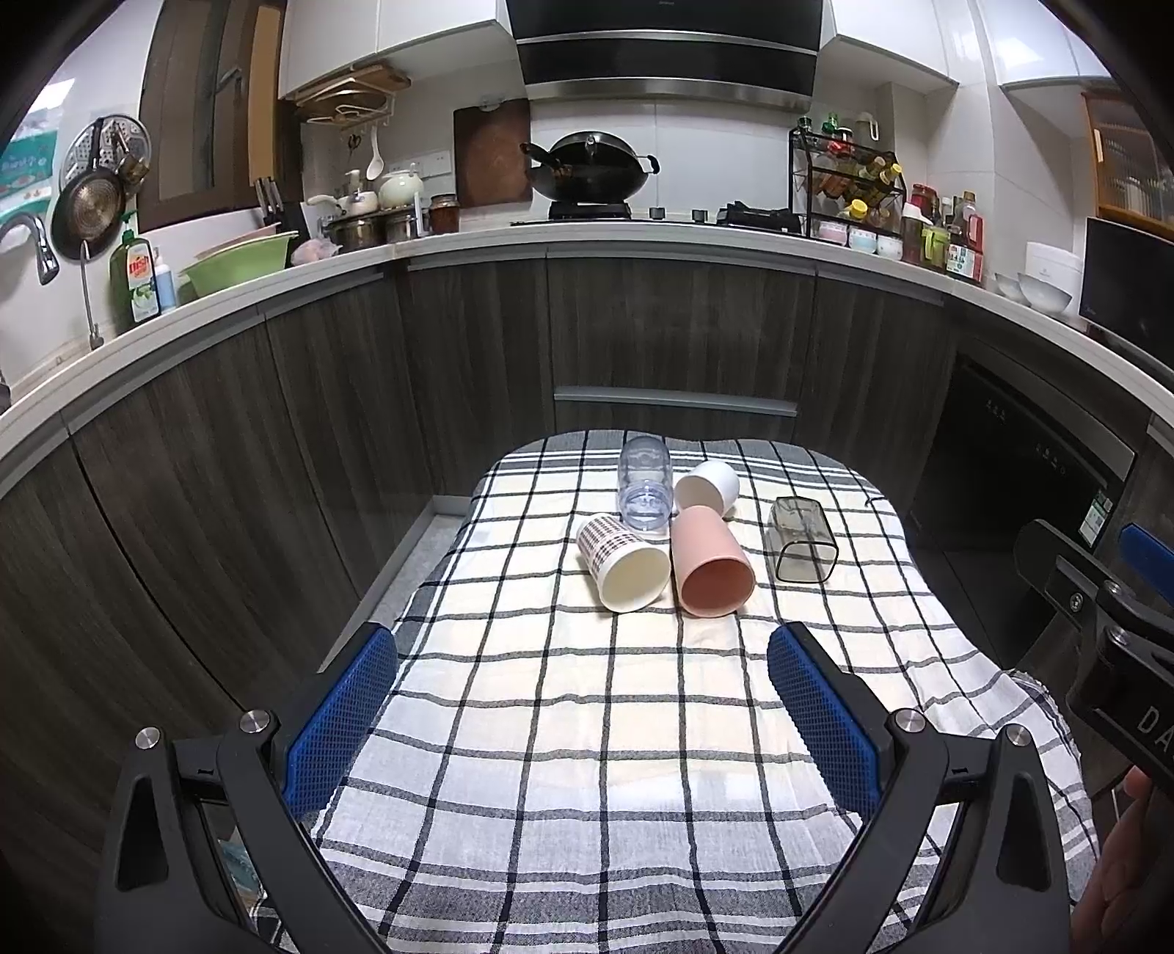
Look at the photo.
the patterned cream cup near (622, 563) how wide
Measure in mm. ~67 millimetres
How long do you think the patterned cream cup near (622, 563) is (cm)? ~10.2 centimetres
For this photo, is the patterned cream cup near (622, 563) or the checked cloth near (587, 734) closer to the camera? The checked cloth
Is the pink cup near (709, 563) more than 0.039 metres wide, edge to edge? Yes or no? Yes
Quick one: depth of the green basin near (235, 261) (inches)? ~27.0 inches
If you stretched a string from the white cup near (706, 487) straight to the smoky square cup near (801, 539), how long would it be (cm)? ~12.7 centimetres
